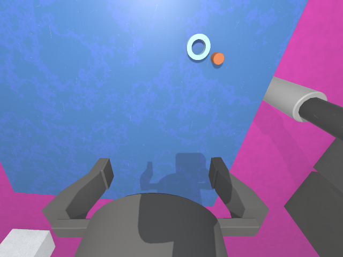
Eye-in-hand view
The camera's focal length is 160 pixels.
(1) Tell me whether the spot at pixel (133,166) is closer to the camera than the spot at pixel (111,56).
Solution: Nope
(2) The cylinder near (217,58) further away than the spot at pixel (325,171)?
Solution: Nope
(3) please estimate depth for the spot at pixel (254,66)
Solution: 392 millimeters
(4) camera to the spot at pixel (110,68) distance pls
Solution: 382 millimeters
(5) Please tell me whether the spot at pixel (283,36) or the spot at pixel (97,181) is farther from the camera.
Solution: The spot at pixel (283,36)
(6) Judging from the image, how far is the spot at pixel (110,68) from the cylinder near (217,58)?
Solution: 253 millimeters
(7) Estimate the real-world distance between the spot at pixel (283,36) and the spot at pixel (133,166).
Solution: 544 millimeters
